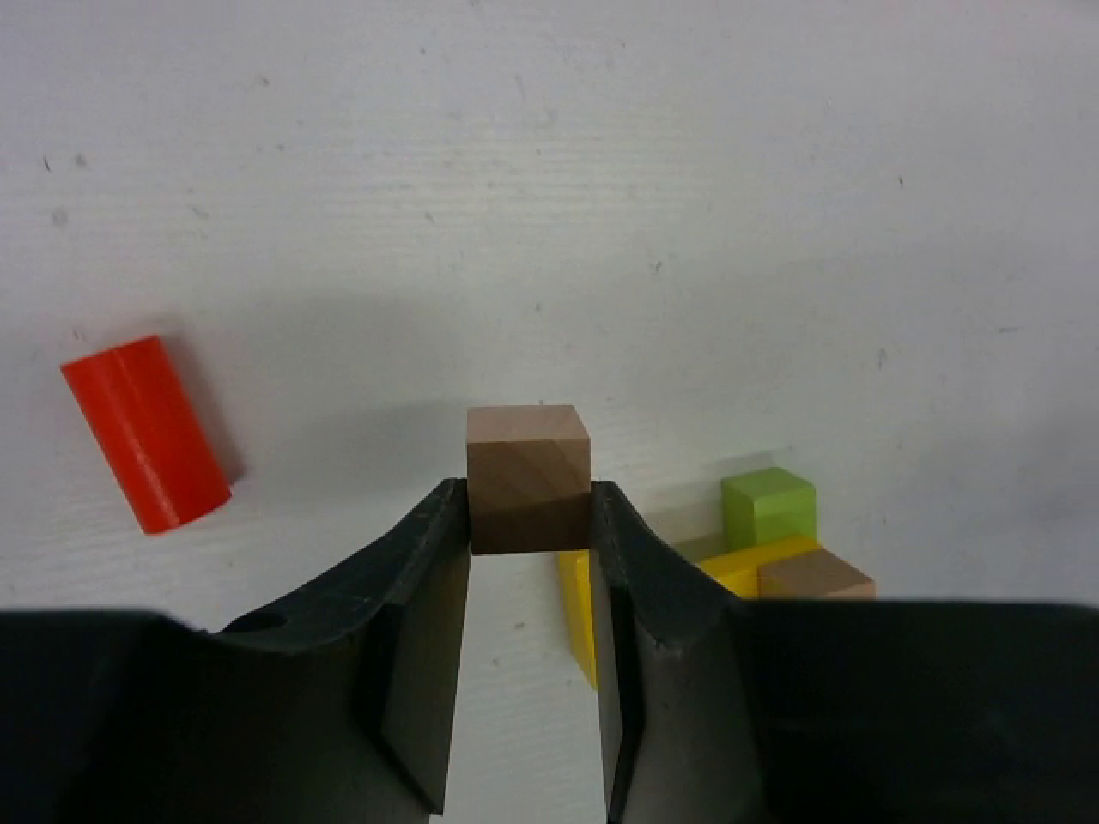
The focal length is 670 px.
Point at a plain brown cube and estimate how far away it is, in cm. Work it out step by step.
Position in the image: (529, 478)
Edges: (467, 479), (589, 479)
Apparent size = 589 - 467 = 122 px
True size ~ 2.5 cm
Depth = focal length * true size / apparent size = 670 * 2.5 / 122 = 13.7 cm
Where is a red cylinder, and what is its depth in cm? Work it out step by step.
Position in the image: (146, 433)
Edges: (108, 348), (193, 519)
Apparent size = sqrt((193 - 108)**2 + (519 - 348)**2) = 191 px
True size ~ 4.9 cm
Depth = focal length * true size / apparent size = 670 * 4.9 / 191 = 17.2 cm
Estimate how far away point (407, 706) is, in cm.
7.9
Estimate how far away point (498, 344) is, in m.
0.22
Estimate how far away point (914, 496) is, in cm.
28.0
